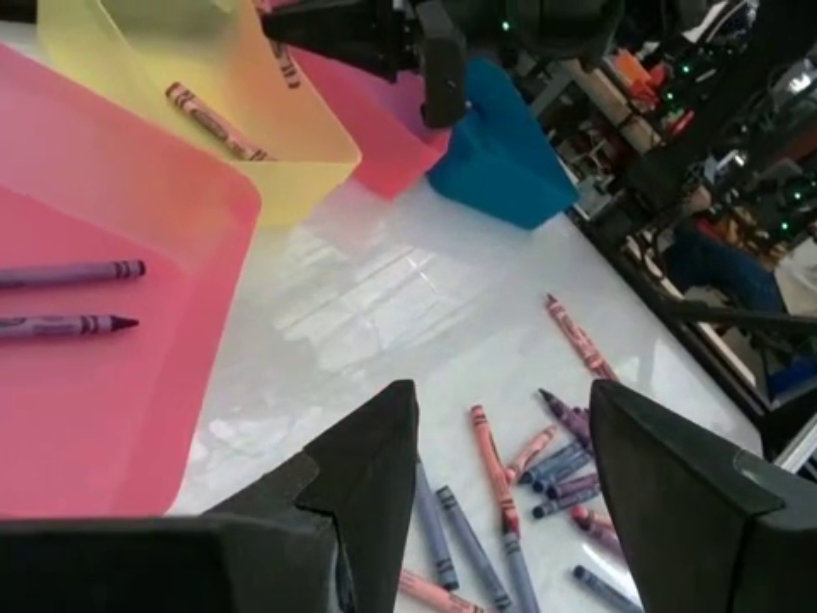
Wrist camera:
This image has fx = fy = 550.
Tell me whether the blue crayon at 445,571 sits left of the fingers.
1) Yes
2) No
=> 1
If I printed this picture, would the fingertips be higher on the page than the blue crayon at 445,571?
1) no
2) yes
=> 2
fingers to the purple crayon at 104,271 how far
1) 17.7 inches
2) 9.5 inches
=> 2
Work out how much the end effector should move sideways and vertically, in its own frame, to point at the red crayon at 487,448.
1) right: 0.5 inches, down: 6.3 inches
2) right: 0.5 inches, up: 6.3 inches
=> 1
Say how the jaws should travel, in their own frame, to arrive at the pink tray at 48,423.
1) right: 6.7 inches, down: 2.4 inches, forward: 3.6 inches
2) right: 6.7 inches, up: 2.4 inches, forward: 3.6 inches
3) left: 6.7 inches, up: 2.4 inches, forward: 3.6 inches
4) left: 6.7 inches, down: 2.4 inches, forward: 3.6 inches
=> 4
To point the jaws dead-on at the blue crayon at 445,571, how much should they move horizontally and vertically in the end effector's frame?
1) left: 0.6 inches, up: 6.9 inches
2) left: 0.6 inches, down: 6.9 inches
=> 2
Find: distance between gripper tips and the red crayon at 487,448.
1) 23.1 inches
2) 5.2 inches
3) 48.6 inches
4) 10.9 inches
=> 4
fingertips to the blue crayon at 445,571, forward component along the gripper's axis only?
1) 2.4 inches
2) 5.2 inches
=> 2
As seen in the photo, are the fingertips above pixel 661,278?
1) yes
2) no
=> 2
